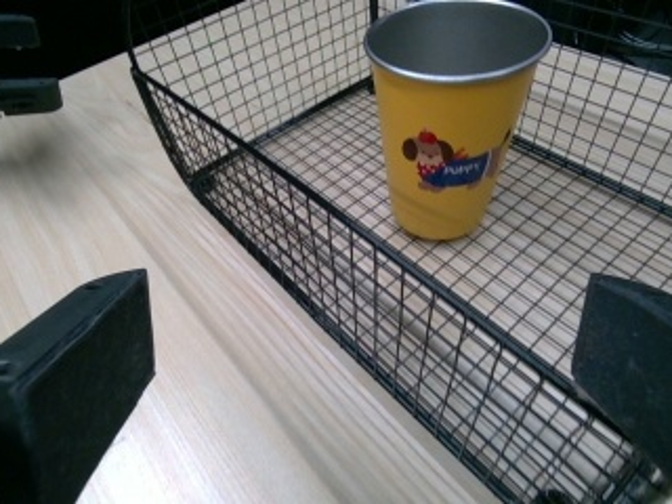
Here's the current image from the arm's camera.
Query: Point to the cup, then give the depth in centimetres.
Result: (444, 137), 21.7 cm
